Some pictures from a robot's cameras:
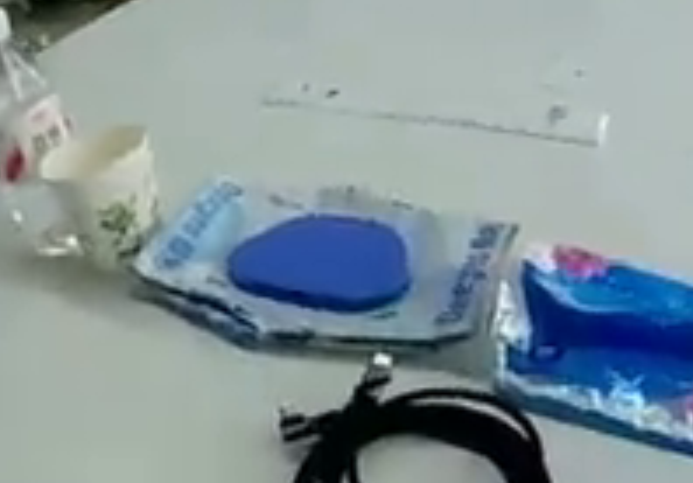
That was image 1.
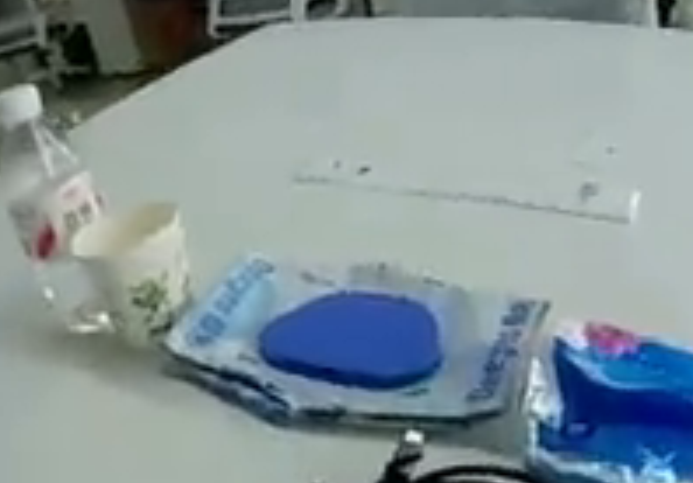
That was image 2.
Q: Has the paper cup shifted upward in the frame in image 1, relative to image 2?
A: Yes
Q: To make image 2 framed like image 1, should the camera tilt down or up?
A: Down
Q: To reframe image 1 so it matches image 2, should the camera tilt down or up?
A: Up
